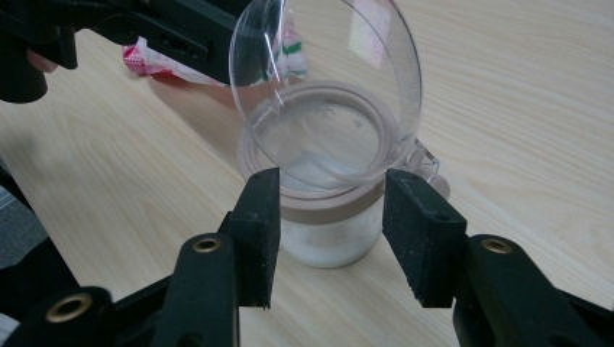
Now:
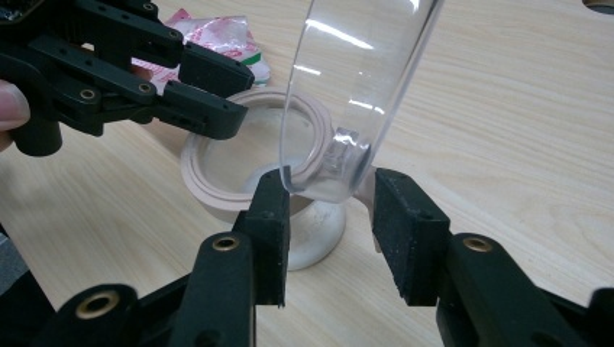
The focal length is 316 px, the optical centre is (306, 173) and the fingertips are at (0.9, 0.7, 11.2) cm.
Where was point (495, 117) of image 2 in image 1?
[537, 130]
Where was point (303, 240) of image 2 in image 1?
[339, 240]
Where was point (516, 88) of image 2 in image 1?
[558, 102]
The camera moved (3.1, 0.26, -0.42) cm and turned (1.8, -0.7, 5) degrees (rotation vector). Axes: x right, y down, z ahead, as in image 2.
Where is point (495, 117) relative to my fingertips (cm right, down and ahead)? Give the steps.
Match in image 1: (537, 130)
Lens distortion: small
With the camera's turn undone = (537, 130) rotated by (-1.8, 0.7, -5) degrees = (538, 120)
Disparity in x = 538 - 495 = 43 px
Pixels from centre = 538 - 306 = 232 px
Depth = (focal length * move right - pixels from centre * move ahead) / disparity = (316 * 3.1 - 232 * (-0.42)) / 43 = (979.6 - (-97.44)) / 43 = 1077.04 / 43 = 25.0 cm
Right of the camera: about 15.1 cm
Down from the camera: about -4.4 cm
Offset = (right, down, depth) - fingertips = (15.1, -4.4, 25.0) - (0.9, 0.7, 11.2) = (14.2, -5.1, 13.8) cm
Between the fingers? no
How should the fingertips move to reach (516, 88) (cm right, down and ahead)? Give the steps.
Match in image 1: (558, 102)
Lens distortion: small
With the camera's turn undone = (558, 102) rotated by (-1.8, 0.7, -5) degrees = (556, 90)
Disparity in x = 556 - 516 = 40 px
Pixels from centre = 556 - 306 = 250 px
Depth = (focal length * move right - pixels from centre * move ahead) / disparity = (316 * 3.1 - 250 * (-0.42)) / 40 = (979.6 - (-105)) / 40 = 1084.6 / 40 = 27.1 cm
Right of the camera: about 18.2 cm
Down from the camera: about -7.3 cm
Offset = (right, down, depth) - fingertips = (18.2, -7.3, 27.1) - (0.9, 0.7, 11.2) = (17.3, -8.0, 15.9) cm
Between the fingers? no
